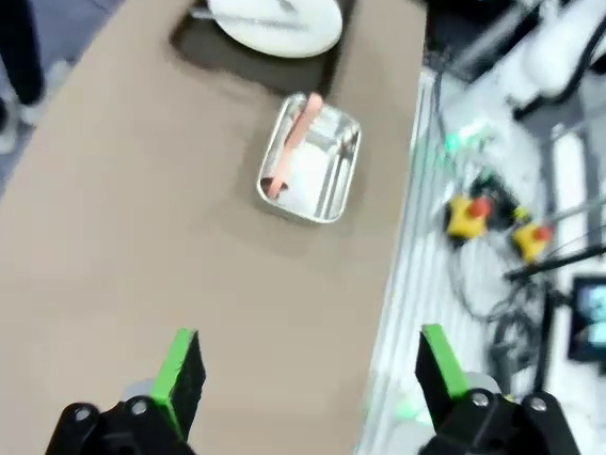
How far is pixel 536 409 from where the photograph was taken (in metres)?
0.083

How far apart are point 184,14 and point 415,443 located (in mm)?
875

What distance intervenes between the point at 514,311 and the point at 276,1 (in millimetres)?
872

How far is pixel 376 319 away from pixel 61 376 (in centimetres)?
45.9

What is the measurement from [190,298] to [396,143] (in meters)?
0.438

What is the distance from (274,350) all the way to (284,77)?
1.448 feet

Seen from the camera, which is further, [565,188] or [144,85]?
[565,188]

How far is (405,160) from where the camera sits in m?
0.671

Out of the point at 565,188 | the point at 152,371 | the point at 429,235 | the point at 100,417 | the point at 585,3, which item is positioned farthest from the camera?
the point at 565,188

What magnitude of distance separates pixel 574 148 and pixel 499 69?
1.916ft

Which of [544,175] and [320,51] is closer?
[320,51]

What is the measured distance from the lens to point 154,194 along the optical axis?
514 mm

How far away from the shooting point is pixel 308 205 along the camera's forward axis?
1.914ft

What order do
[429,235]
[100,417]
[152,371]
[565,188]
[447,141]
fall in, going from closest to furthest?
1. [100,417]
2. [152,371]
3. [429,235]
4. [447,141]
5. [565,188]

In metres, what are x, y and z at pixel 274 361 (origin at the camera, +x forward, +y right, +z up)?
(0.507, -0.039, -0.183)

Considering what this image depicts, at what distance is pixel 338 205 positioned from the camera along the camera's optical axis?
0.548 m

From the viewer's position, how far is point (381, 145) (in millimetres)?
660

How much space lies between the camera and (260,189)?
50.5 centimetres

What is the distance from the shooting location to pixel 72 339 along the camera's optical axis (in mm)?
430

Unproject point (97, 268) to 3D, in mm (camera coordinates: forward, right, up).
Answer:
(464, -273, -54)

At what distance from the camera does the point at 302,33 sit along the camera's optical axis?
2.159 ft

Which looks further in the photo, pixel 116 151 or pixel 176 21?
pixel 176 21

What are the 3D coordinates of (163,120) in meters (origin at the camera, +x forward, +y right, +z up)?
(0.546, -0.211, 0.162)
